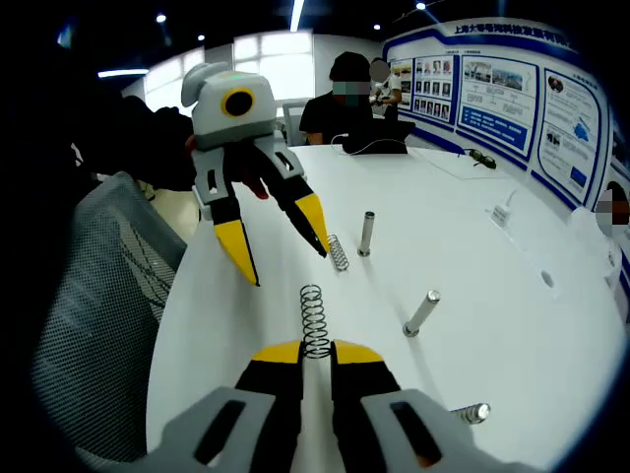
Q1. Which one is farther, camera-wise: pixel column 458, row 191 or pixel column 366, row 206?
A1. I think pixel column 458, row 191.

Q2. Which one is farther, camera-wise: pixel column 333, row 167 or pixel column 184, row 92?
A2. I think pixel column 333, row 167.

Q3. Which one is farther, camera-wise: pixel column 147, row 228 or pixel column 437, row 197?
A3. I think pixel column 437, row 197.

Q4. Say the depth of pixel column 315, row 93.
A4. 350 cm, roughly.

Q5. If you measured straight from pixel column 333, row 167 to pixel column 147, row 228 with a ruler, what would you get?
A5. Straight line: 43 cm.

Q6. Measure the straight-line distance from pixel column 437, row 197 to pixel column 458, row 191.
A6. It's about 10 cm.

